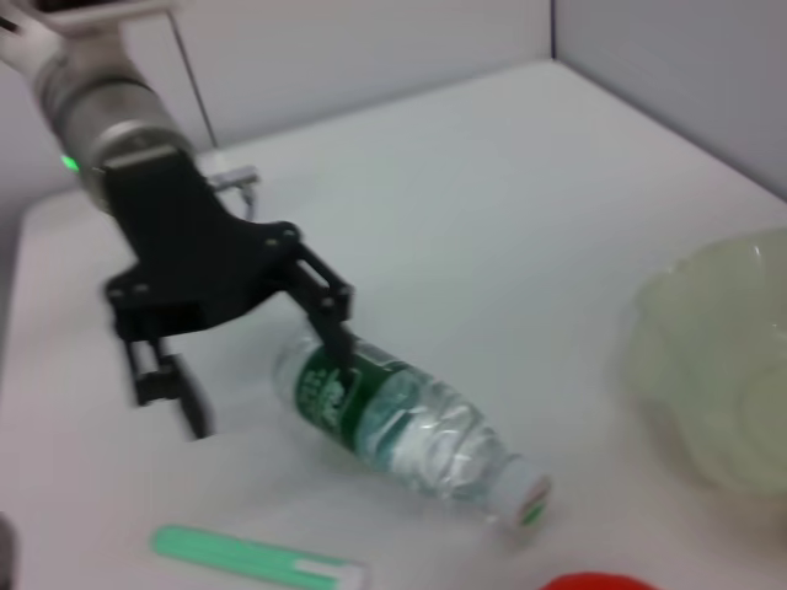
So how long's the bottle in cm? Answer in a sentence.
My estimate is 17.7 centimetres.
How wide is the bottle from the gripper's point of view in cm? Answer in a sentence.
I'd say 5.6 centimetres.
Estimate depth: the bottle. Give it in cm. Tell me briefly.
38.9 centimetres from the camera.
